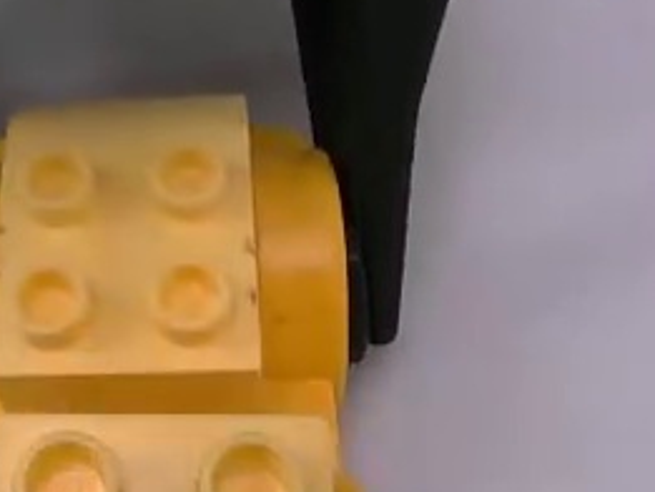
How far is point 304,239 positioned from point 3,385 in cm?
4.0

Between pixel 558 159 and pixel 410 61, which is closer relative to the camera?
pixel 410 61

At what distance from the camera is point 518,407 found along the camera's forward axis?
0.152 metres

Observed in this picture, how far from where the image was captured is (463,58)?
0.602ft

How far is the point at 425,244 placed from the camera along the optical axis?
0.164 meters

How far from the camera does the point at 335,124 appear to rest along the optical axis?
13.4cm

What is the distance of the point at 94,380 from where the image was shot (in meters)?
0.104

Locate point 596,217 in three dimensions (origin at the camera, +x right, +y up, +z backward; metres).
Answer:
(0.042, 0.005, -0.169)

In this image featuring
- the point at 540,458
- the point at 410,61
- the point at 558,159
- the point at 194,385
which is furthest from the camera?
the point at 558,159

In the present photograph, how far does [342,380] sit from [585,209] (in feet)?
0.205

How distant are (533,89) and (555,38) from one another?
1.3 cm

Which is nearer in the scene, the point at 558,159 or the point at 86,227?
the point at 86,227

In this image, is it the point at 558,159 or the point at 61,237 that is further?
the point at 558,159

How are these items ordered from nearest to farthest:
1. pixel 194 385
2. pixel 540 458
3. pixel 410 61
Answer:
pixel 194 385
pixel 410 61
pixel 540 458

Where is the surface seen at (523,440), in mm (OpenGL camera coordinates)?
(27, -28, -149)

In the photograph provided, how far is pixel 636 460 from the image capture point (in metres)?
0.149

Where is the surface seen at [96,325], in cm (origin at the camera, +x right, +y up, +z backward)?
(-2.5, -0.9, -10.7)

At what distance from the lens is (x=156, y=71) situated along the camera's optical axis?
0.588ft

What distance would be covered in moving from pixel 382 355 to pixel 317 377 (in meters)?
0.032

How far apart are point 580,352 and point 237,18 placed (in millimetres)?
85

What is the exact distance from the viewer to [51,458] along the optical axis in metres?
0.090

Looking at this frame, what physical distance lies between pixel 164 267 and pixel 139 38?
0.279ft

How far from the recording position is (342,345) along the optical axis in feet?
0.407
